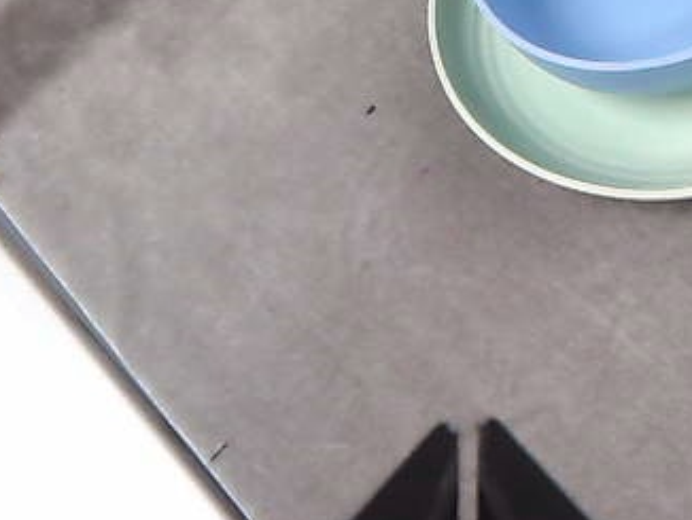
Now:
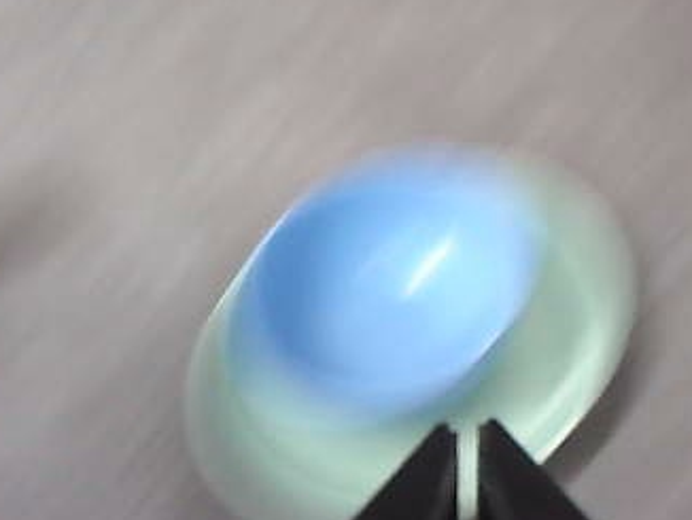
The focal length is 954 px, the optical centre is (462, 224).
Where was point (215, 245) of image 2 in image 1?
out of view
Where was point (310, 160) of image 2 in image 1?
out of view
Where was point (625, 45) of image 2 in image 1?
out of view
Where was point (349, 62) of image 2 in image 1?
out of view
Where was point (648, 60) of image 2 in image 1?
out of view
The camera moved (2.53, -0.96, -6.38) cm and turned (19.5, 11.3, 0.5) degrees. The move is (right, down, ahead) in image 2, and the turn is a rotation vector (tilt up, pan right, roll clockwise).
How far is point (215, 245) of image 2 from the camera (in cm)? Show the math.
Match in image 1: out of view, so can't triangulate
Estimated depth ~ 54.3 cm
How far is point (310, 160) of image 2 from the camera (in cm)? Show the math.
Match in image 1: out of view, so can't triangulate
Estimated depth ~ 58.1 cm
